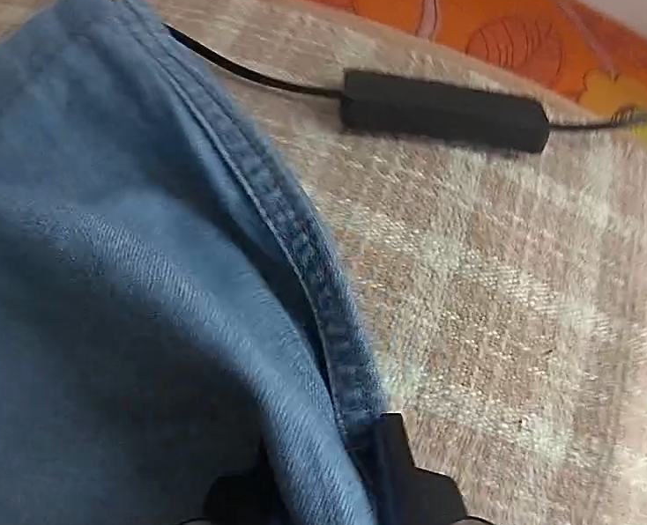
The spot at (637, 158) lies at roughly 18.4 cm from the camera.
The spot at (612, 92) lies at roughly 20.3 cm from the camera.
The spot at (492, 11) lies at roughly 21.8 cm from the camera.
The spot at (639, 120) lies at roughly 19.3 cm from the camera.
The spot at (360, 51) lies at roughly 18.7 cm from the camera.
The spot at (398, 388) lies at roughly 14.0 cm from the camera.
